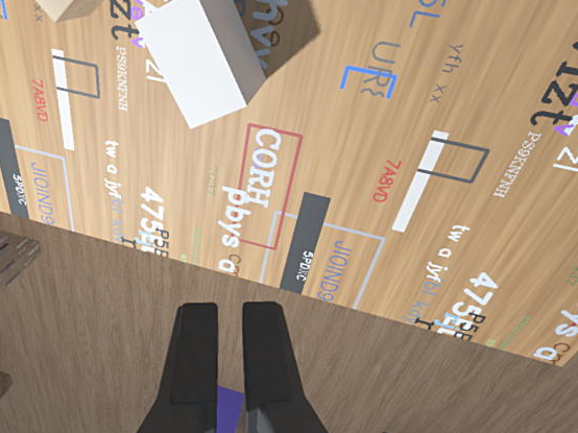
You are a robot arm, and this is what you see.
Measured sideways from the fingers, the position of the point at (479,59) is 5 in right.
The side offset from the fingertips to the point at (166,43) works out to 1 in left.
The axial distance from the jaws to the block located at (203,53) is 5 in.
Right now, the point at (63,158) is 10 in from the gripper tips.
